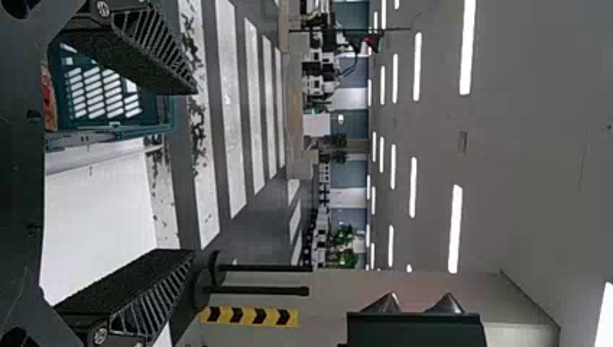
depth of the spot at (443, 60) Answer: Close to 466 centimeters.
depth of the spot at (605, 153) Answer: Close to 185 centimeters.
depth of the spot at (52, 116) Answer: Close to 38 centimeters.
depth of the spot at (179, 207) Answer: Close to 223 centimeters.
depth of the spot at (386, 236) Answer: Close to 947 centimeters.
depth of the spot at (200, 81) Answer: Close to 258 centimeters.
